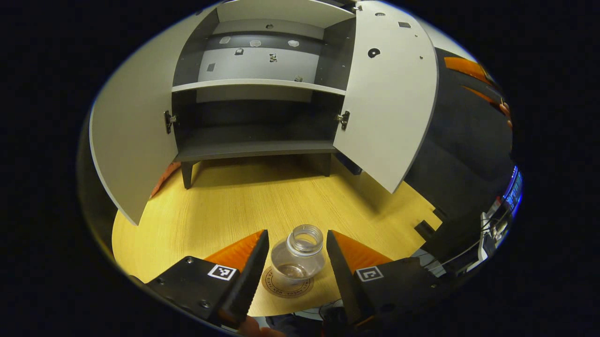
how far between the surface at <306, 129> and the surface at <362, 209>
35.7 centimeters
Find the distance between the surface at <361, 149> and the camera.
32.3 centimeters
When you look at this photo, can you tell me which of the two, the surface at <362, 209> or the surface at <202, 116>, is positioned farther away from the camera that took it?
the surface at <202, 116>
